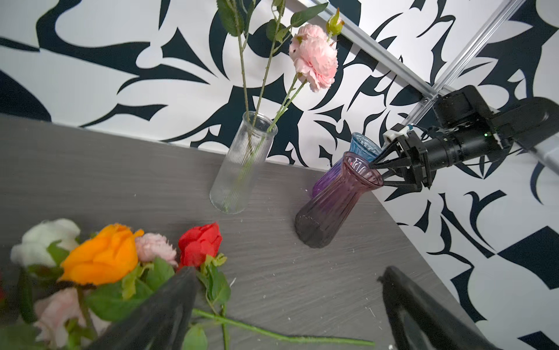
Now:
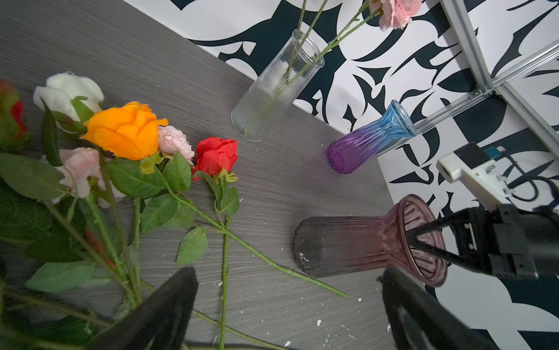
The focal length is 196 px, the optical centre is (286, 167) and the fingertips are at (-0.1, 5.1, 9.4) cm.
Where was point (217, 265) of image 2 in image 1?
out of view
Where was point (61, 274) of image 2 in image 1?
out of view
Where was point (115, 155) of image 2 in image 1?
[94, 284]
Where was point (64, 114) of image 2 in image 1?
[40, 264]
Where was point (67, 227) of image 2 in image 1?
out of view
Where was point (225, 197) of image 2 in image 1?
[216, 284]
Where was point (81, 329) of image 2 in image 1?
out of view
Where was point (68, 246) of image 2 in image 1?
out of view
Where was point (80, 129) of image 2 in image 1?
[57, 272]
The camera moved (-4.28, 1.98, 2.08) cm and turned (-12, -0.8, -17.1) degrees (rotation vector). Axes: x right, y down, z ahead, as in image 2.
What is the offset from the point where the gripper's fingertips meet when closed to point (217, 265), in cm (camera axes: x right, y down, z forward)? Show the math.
Match in image 1: out of view, so can't triangulate
Depth: about 27.7 cm
Right of the camera: about -9.8 cm
Down from the camera: about 13.0 cm
From the fingertips = (right, down, depth) - fingertips = (-9.8, 13.0, 27.7) - (-0.1, 5.1, 9.4) = (-9.7, 7.9, 18.3) cm
Between the fingers? no
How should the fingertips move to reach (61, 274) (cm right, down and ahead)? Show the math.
Match in image 1: out of view, so can't triangulate
Depth: about 17.6 cm
Right of the camera: about -20.3 cm
Down from the camera: about 8.9 cm
From the fingertips = (right, down, depth) - fingertips = (-20.3, 8.9, 17.6) - (-0.1, 5.1, 9.4) = (-20.2, 3.8, 8.2) cm
Between the fingers? no
